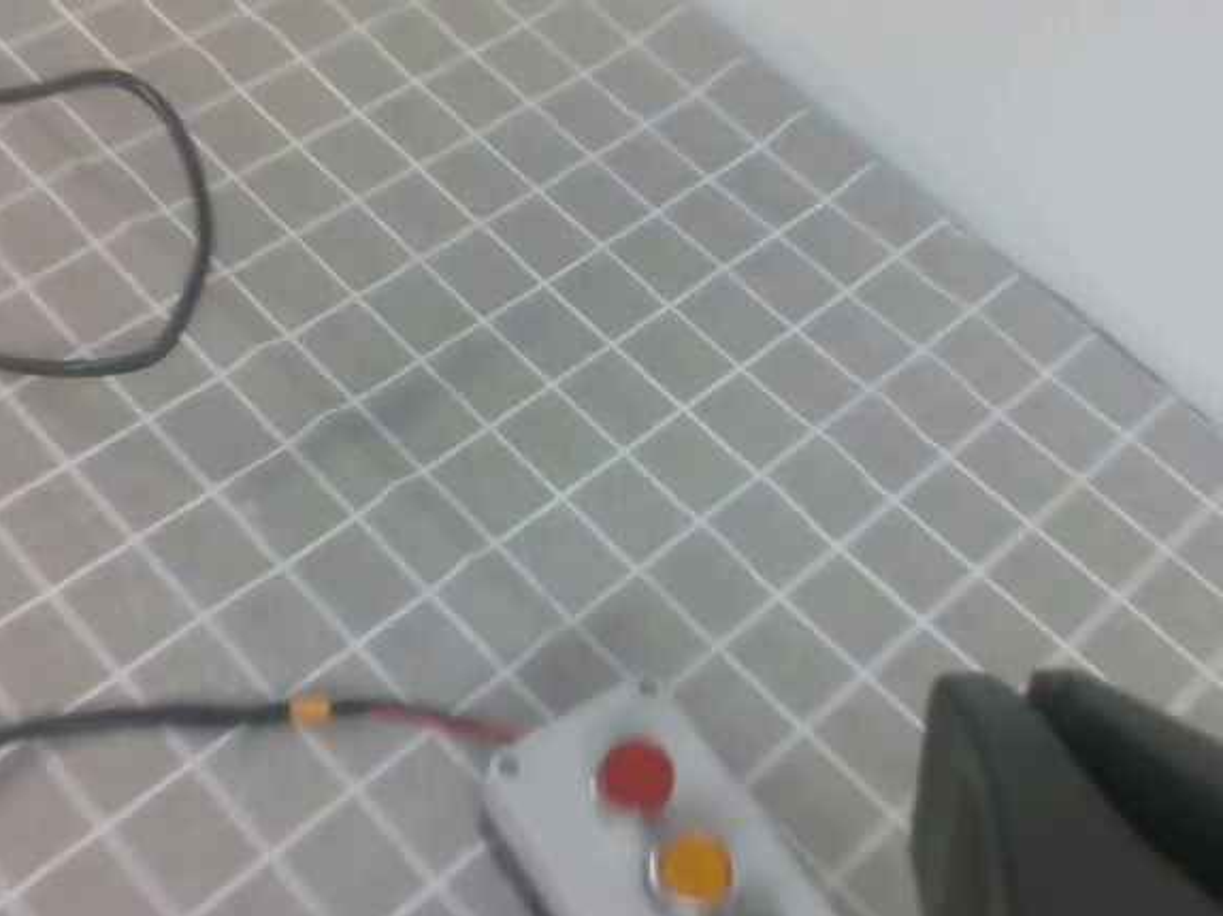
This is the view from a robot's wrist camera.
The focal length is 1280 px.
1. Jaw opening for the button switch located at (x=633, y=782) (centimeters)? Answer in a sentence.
Measured across, the button switch located at (x=633, y=782) comes to 2.5 centimeters.
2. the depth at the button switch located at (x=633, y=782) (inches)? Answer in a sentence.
Measured from the camera, the button switch located at (x=633, y=782) is 16.4 inches away.
